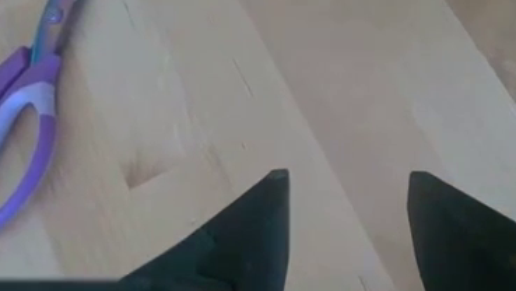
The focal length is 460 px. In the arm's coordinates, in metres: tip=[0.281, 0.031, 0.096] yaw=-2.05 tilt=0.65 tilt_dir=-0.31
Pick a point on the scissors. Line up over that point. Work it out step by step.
Scissors: pixel (17, 87)
Going straight down, the gripper lands at: (359, 224)
Gap right in the image ≈ -0.174 m
Gap up in the image ≈ 0.070 m
Image right, in the arm's axes = (cos(yaw), sin(yaw)) = (cos(-2.05), sin(-2.05)) = (-0.461, -0.887)
Image up, in the arm's axes = (-sin(yaw), cos(yaw)) = (0.887, -0.461)
Move = gap right · image right + gap up · image up = -0.174 · (-0.461, -0.887) + 0.070 · (0.887, -0.461) = (0.142, 0.122) m
Target = tip + move = (0.281, 0.031) + (0.142, 0.122) = (0.423, 0.153) m
Length of the move = √(0.142² + 0.122²) = 0.187 m
Already lined up (within 0.02 m)? 0.187 ≥ 0.02, so no
